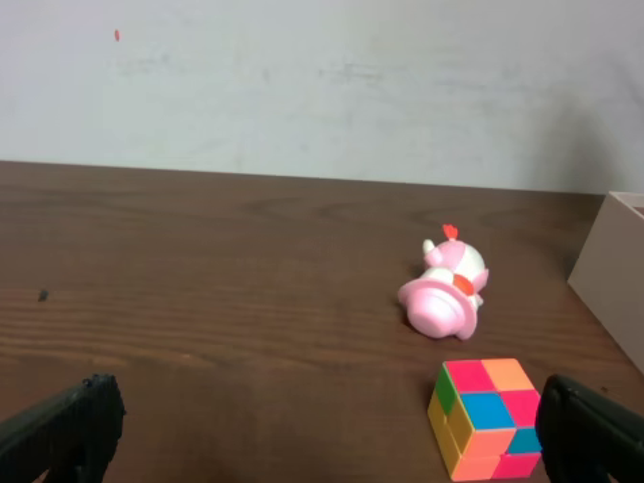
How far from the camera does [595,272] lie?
406 mm

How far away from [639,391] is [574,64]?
412 mm

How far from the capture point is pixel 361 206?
55.3 cm

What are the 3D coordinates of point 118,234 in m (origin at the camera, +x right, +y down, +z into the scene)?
(-0.211, -0.007, 0.453)

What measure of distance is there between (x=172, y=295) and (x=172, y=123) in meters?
0.284

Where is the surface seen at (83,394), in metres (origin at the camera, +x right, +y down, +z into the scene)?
(-0.046, 0.029, 0.083)

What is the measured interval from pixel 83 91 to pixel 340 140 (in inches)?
12.96

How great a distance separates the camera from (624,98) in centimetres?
57.6

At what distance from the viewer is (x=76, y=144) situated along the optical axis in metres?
0.577

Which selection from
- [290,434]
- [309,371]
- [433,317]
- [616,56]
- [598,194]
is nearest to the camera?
[290,434]

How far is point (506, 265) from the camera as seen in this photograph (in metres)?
0.464

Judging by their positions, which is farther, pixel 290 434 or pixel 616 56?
pixel 616 56

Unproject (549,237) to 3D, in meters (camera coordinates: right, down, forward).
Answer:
(0.274, -0.005, 0.525)

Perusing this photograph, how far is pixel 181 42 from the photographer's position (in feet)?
1.711

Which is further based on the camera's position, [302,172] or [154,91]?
[302,172]

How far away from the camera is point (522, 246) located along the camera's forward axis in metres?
0.501

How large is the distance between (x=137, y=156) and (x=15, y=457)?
1.902 ft

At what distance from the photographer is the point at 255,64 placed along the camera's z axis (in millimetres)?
537

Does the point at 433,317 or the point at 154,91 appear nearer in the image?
the point at 433,317

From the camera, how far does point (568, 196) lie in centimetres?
63.5

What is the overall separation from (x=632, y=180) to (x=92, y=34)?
75.4 centimetres

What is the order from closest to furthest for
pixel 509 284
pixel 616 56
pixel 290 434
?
pixel 290 434
pixel 509 284
pixel 616 56

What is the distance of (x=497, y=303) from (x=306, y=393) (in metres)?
0.208
